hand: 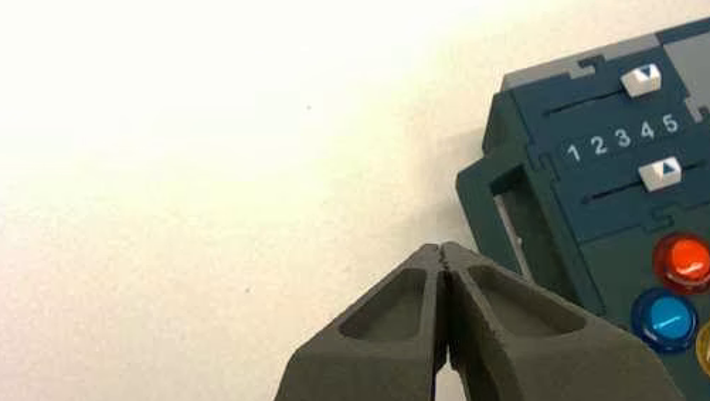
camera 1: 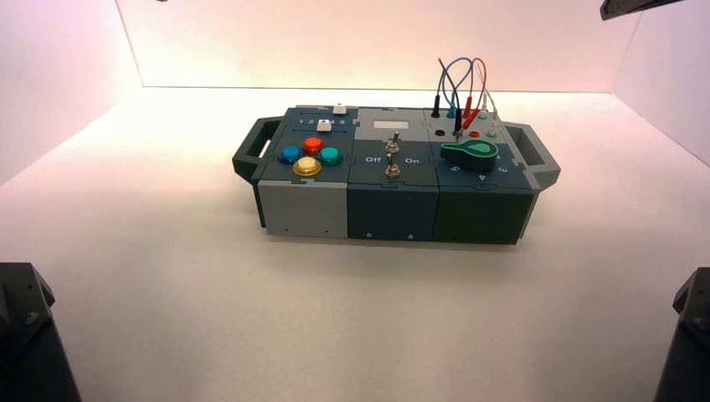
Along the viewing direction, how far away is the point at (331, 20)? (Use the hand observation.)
48.8 cm.
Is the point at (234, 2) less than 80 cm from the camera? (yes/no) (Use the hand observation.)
Yes.
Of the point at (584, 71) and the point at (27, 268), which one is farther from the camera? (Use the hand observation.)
The point at (27, 268).
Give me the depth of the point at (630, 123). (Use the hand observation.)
34.0 cm.
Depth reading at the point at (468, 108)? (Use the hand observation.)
45.0 cm.
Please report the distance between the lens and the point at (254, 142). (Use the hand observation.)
45.6 cm.
